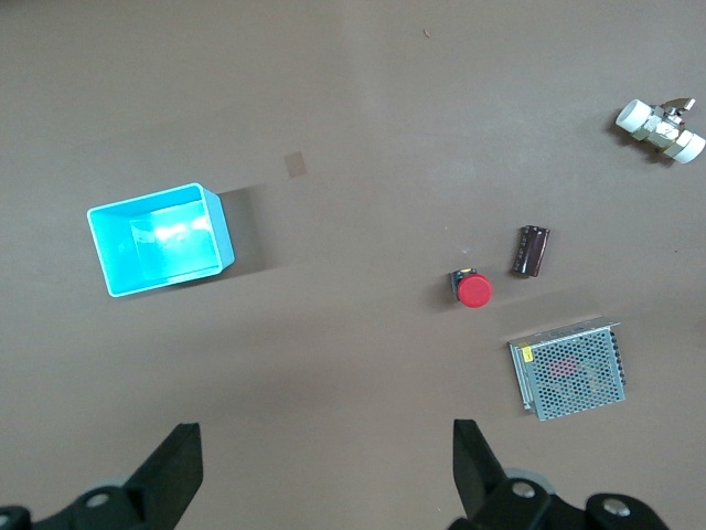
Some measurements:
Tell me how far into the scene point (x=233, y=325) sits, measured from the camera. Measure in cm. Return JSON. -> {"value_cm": 57.9}
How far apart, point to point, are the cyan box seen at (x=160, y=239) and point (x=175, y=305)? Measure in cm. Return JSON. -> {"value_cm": 9.1}
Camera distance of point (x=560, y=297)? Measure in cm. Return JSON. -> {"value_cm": 55.7}
